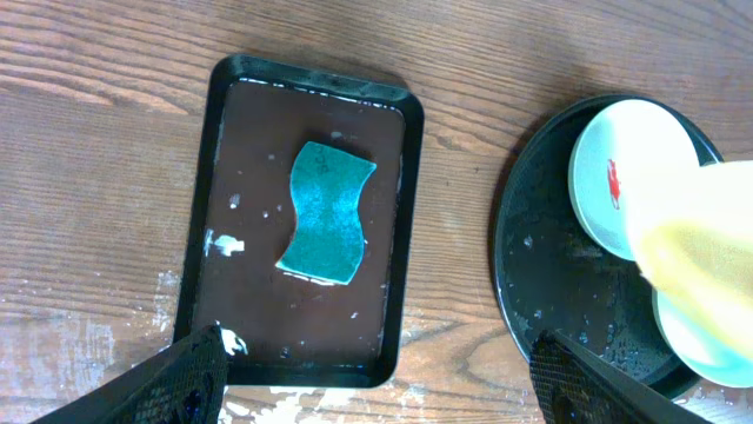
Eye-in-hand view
### To centre the brown tray located at column 235, row 177 in the next shot, should the wrist yaw right or left?
Left

### Relative to the brown tray located at column 235, row 177, is steering to the left a move away from or toward it?
Toward

